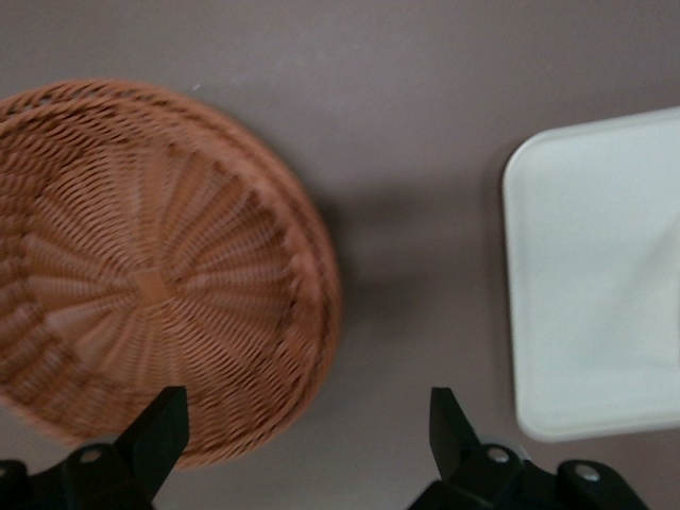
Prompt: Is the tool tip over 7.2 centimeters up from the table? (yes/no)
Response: Yes.

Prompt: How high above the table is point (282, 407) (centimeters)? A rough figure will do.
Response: Its height is 5 centimeters.

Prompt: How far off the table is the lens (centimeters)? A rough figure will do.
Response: It's 32 centimeters up.

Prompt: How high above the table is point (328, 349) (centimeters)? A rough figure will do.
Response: It's 5 centimeters up.

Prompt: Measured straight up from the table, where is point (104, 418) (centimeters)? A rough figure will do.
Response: Its height is 3 centimeters.

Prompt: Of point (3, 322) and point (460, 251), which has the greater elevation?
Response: Point (3, 322) is higher.

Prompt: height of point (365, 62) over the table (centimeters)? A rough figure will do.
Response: Its height is 0 centimeters.

